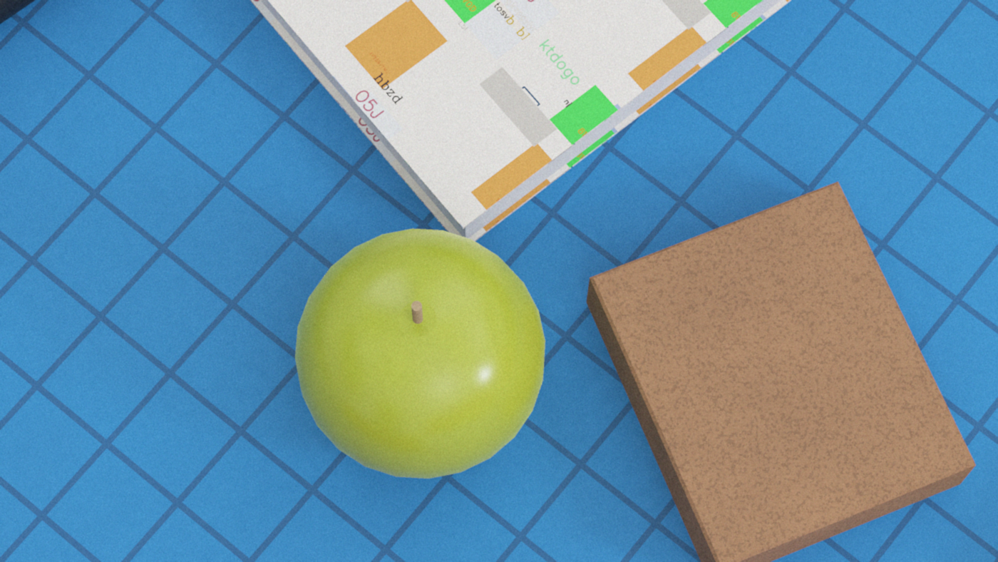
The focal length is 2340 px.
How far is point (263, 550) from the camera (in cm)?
60.1
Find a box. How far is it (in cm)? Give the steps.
Pixel: (777, 381)
Edges: (713, 230), (846, 530)
Apparent size = sqrt((846 - 713)**2 + (530 - 230)**2) = 328 px
Actual size ~ 8.4 cm
Depth = focal length * actual size / apparent size = 2340 * 8.4 / 328 = 59.9 cm
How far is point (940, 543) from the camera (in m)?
0.603
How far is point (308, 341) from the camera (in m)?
0.572
